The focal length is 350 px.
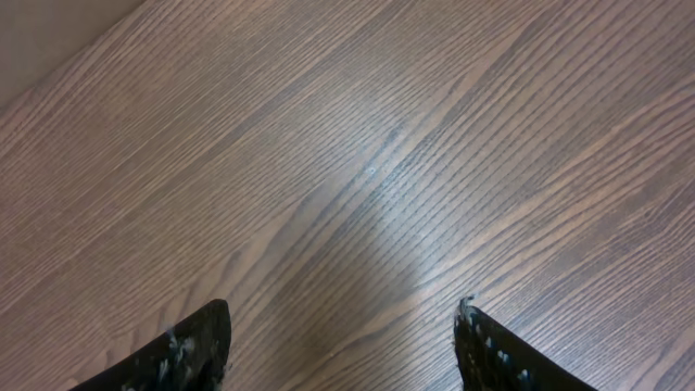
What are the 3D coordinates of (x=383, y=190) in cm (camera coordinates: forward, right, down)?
(31.5, 3.1, -0.5)

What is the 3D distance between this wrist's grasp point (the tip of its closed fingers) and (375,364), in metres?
0.234

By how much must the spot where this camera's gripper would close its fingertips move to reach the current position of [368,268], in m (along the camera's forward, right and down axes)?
(0.214, 0.018, 0.030)

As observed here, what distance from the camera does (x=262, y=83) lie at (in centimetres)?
33.2

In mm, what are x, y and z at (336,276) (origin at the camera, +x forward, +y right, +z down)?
(310, -12, 70)

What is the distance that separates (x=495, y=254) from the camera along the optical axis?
0.303 meters

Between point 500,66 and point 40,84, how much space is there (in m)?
0.445

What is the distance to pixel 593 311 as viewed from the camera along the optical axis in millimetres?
294

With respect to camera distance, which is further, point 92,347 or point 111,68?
point 111,68

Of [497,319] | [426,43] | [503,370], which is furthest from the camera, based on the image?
[426,43]

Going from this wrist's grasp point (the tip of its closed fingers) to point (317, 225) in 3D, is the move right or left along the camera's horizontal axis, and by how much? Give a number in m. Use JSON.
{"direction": "left", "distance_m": 0.027}

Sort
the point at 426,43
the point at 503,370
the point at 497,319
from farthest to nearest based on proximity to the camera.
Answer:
1. the point at 426,43
2. the point at 497,319
3. the point at 503,370

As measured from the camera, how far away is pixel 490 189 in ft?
1.014

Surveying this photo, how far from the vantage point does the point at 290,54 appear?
33.3 cm

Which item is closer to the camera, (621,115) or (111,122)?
(621,115)

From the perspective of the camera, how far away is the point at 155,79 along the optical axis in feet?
1.114

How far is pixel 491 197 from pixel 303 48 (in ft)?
0.723

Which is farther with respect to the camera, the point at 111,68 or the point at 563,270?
the point at 111,68

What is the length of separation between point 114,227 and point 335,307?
0.718 feet

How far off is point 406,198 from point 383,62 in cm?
12.8

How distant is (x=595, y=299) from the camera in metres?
0.295

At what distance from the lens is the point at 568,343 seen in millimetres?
293

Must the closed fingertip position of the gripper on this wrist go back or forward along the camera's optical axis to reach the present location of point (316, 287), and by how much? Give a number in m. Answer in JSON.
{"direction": "forward", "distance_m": 0.215}

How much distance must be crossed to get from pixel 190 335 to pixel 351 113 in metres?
0.275

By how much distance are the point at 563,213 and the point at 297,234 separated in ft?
0.764

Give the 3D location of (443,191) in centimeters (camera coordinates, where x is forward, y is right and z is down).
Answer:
(31.1, 8.3, -0.4)

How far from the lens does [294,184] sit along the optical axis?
321 mm
